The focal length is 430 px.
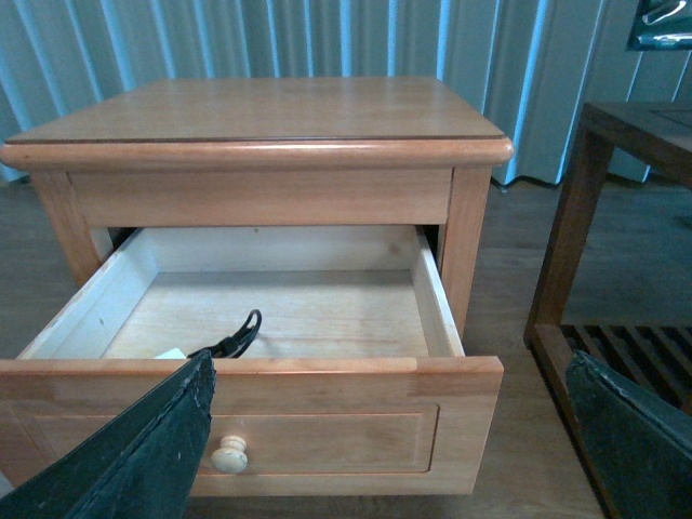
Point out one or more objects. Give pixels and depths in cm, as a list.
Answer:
- drawer (325, 427): 30.2 cm
- charger (228, 344): 42.5 cm

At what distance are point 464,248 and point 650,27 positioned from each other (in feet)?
0.86

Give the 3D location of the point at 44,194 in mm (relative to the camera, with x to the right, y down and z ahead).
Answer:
(-298, -70, 421)

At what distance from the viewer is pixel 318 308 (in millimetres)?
498

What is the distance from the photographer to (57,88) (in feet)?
4.61

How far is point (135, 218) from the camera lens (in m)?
0.44

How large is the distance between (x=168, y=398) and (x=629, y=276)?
4.443ft

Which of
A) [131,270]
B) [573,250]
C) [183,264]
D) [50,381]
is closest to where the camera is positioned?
[50,381]

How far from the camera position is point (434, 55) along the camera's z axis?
1.45 metres

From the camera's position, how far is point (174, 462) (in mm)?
78

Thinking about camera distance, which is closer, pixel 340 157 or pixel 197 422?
pixel 197 422

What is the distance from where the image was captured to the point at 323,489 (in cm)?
34.0

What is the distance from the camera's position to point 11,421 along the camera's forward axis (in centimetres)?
29.9

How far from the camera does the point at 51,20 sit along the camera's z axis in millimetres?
1293

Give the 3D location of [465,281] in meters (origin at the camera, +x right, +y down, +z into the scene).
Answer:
(0.134, 0.019, 0.485)

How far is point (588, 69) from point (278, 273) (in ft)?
4.88

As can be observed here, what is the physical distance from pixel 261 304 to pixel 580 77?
1495mm
